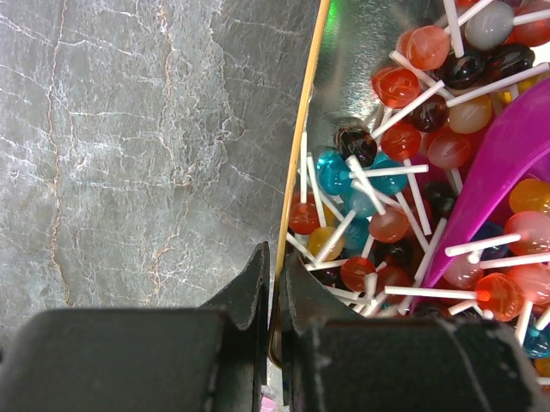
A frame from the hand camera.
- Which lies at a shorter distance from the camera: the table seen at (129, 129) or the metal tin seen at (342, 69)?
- The metal tin.
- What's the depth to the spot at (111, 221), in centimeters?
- 17.8 centimeters.
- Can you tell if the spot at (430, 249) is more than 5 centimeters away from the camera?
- Yes.
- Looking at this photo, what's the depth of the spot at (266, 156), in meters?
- 0.153 meters.
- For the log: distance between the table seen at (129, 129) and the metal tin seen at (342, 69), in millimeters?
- 100 millimeters.
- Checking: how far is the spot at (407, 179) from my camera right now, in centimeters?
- 13.5 centimeters.
